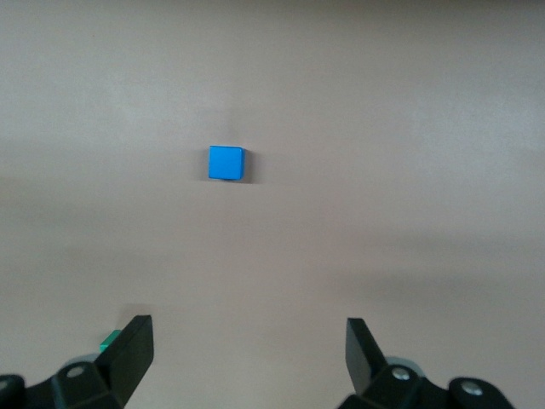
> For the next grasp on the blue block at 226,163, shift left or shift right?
left
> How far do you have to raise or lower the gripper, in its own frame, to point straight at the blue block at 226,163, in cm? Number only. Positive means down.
-8.5
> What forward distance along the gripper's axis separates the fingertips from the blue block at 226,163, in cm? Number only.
34.2
